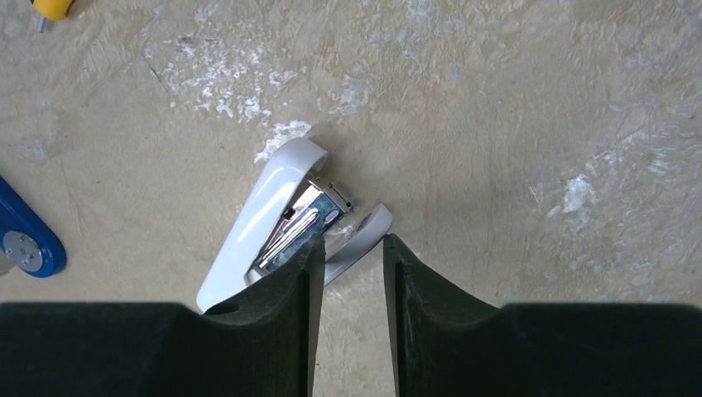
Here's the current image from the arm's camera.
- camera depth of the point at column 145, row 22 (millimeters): 162
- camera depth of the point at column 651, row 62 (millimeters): 126
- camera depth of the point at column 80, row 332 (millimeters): 33
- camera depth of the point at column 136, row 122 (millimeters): 181
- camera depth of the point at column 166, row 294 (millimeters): 218
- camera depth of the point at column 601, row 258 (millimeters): 153
